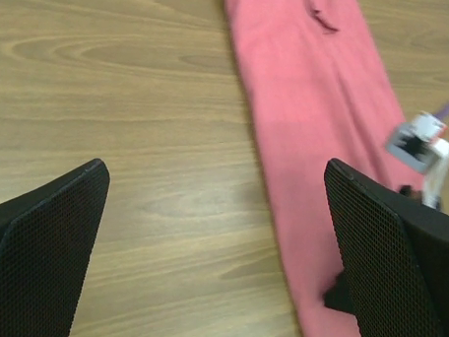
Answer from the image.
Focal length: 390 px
the pink cloth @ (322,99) depth along approach from the jaw tips: 9 inches
L/R of the pink cloth w.r.t. gripper: right
